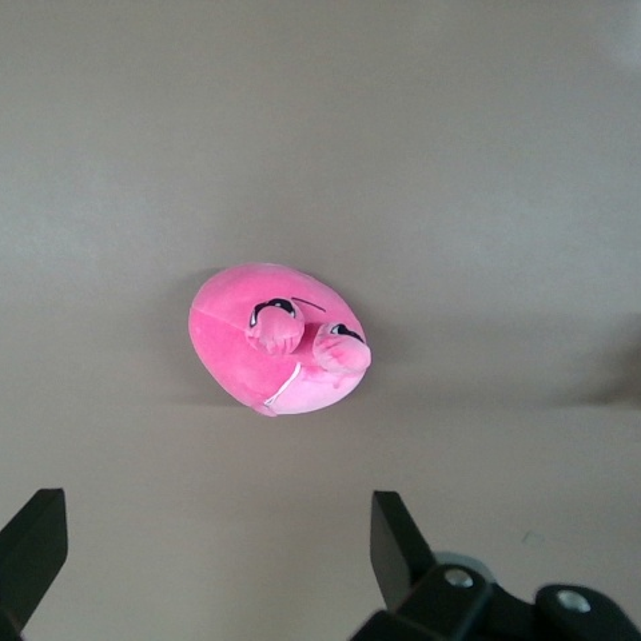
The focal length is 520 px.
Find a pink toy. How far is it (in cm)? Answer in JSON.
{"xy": [281, 341], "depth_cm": 42.4}
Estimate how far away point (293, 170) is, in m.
0.601
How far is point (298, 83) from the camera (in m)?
0.591
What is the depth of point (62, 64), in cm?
58.3
